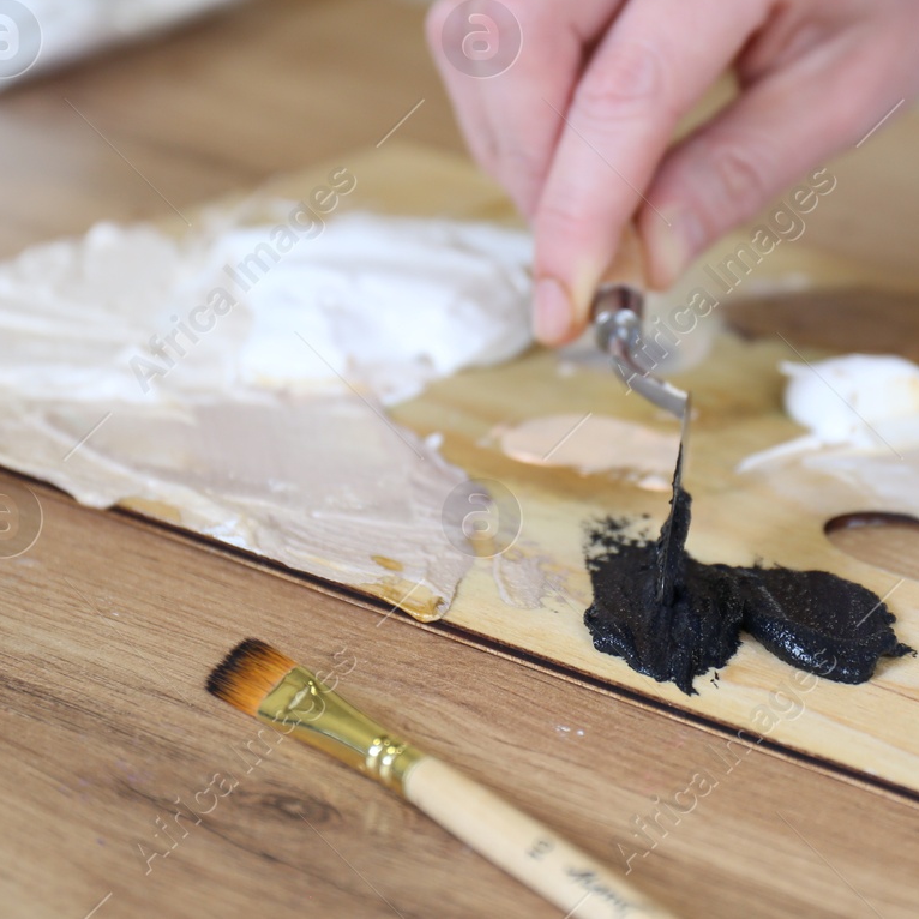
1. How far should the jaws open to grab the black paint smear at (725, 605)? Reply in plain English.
Side to side, the width of the black paint smear at (725, 605) is about 0.040 m.
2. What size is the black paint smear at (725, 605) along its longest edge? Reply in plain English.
From one end to the other, the black paint smear at (725, 605) is roughly 0.058 m.
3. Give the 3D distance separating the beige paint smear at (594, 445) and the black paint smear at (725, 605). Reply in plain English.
The actual distance between the beige paint smear at (594, 445) and the black paint smear at (725, 605) is close to 0.068 m.
